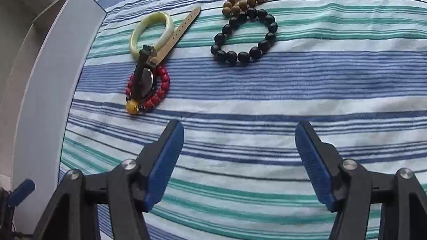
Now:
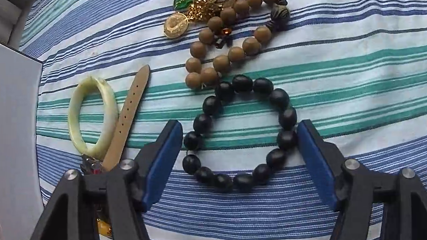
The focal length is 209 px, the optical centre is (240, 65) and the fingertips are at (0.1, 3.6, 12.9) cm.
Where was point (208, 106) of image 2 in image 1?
[232, 20]
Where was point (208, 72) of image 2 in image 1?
[235, 8]
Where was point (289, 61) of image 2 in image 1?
[277, 6]
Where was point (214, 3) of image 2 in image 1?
out of view
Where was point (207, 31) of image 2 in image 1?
out of view
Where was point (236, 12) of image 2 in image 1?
out of view
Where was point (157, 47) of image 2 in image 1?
out of view
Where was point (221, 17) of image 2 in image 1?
out of view
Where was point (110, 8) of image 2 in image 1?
out of view
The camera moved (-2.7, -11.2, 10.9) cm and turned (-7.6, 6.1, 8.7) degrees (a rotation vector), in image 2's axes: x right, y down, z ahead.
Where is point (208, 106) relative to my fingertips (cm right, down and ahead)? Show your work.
In image 1: (232, 20)
Lens distortion: small
With the camera's turn undone = (232, 20) rotated by (7.6, -6.1, -8.7) degrees = (200, -7)
Shift in y = -7 - 106 = -113 px
Pixels from centre = -7 - 65 = -72 px
Depth = (focal length * move down - pixels from centre * move ahead) / shift = (209 * (-11.2) - (-72) * 10.9) / (-113) = (-2340.8 - (-784.8)) / (-113) = -1556 / (-113) = 13.8 cm
Right of the camera = (x - centre x) * depth / focal length = (208 - 240) * 13.8 / 209 = -2.1 cm
Down from the camera = (y - centre y) * depth / focal length = (106 - 65) * 13.8 / 209 = 2.7 cm
Offset = (right, down, depth) - fingertips = (-2.1, 2.7, 13.8) - (0.1, 3.6, 12.9) = (-2.2, -0.9, 0.9) cm
Between the fingers? maybe
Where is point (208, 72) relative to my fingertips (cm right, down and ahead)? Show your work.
In image 1: (235, 8)
Lens distortion: small
With the camera's turn undone = (235, 8) rotated by (7.6, -6.1, -8.7) degrees = (201, -21)
Shift in y = -21 - 72 = -93 px
Pixels from centre = -21 - 65 = -86 px
Depth = (focal length * move down - pixels from centre * move ahead) / shift = (209 * (-11.2) - (-86) * 10.9) / (-93) = (-2340.8 - (-937.4)) / (-93) = -1403.4 / (-93) = 15.1 cm
Right of the camera = (x - centre x) * depth / focal length = (208 - 240) * 15.1 / 209 = -2.3 cm
Down from the camera = (y - centre y) * depth / focal length = (72 - 65) * 15.1 / 209 = 0.5 cm
Offset = (right, down, depth) - fingertips = (-2.3, 0.5, 15.1) - (0.1, 3.6, 12.9) = (-2.4, -3.1, 2.2) cm
Between the fingers? no
